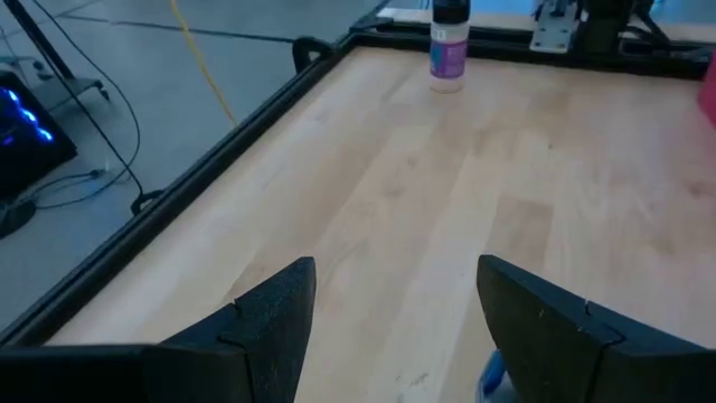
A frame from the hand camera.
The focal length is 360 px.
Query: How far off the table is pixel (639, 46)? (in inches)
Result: Its height is 0.8 in.
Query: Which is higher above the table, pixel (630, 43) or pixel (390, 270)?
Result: Pixel (630, 43) is higher.
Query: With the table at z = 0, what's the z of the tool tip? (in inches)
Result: The tips are 6.4 in up.
